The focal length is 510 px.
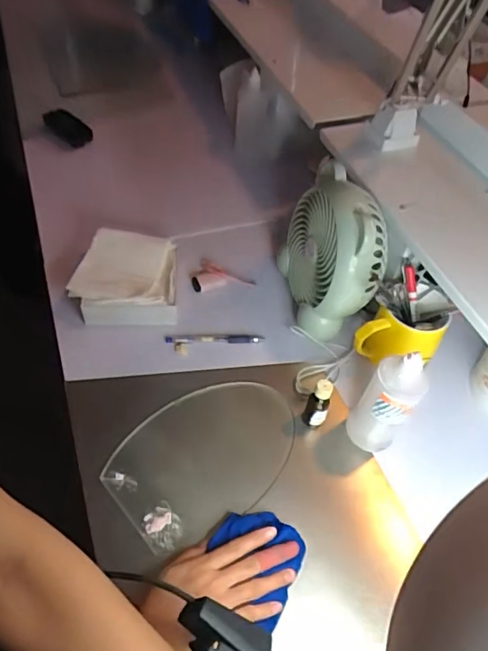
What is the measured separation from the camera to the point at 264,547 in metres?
0.500

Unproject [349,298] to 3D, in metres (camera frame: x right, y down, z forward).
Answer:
(0.135, -0.034, 0.649)

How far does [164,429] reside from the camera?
60.9cm

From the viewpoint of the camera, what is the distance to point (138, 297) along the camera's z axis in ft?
2.312

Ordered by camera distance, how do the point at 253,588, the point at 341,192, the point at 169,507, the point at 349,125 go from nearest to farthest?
the point at 253,588
the point at 169,507
the point at 341,192
the point at 349,125

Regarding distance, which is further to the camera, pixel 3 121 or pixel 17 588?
pixel 3 121

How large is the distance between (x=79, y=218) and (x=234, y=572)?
2.558 feet

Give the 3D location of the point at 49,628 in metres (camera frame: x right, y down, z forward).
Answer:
(-0.123, 0.192, 0.323)

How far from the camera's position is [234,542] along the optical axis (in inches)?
19.75

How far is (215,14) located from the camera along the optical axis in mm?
1327

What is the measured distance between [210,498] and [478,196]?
1.735 ft

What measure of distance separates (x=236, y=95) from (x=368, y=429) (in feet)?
2.528

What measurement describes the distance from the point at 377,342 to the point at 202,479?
28.1 centimetres

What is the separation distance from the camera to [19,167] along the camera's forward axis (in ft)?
4.700

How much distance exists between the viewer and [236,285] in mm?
775

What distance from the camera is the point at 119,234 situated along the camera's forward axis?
0.776 m

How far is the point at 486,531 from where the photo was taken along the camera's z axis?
0.659 feet

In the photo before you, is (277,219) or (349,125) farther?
(277,219)

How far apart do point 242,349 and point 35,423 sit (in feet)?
4.092

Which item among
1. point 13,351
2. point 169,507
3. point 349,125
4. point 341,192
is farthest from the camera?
point 13,351

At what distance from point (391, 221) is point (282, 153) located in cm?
42.0

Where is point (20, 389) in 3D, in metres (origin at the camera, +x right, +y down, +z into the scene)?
(-0.735, 0.212, 1.682)

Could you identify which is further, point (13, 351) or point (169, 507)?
point (13, 351)
